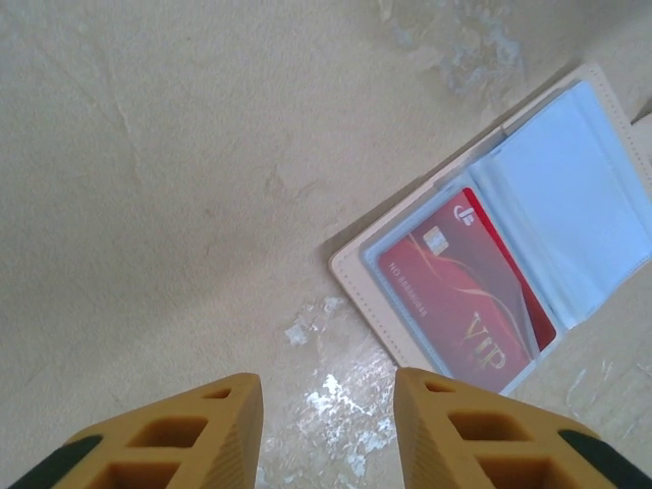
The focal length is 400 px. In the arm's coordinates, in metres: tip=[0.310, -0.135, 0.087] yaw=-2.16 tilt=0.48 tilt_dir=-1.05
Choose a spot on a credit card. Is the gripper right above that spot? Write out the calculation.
Credit card: pixel (463, 290)
Spot straight below the gripper: (284, 320)
Error right in the picture ~ 0.077 m
Error up in the picture ~ 0.011 m
Picture right, in the arm's axes = (cos(yaw), sin(yaw)) = (cos(-2.16), sin(-2.16)) = (-0.556, -0.831)
Picture up, in the arm's axes = (-sin(yaw), cos(yaw)) = (0.831, -0.556)
Move = error right * picture right + error up * picture up = 0.077 * (-0.556, -0.831) + 0.011 * (0.831, -0.556) = (-0.034, -0.070) m
Target = tip + move = (0.310, -0.135) + (-0.034, -0.070) = (0.276, -0.205) m
Distance to move = sqrt((-0.034)**2 + (-0.070)**2) = 0.078 m
Lined up (within 0.02 m)? 0.078 >= 0.02, so no
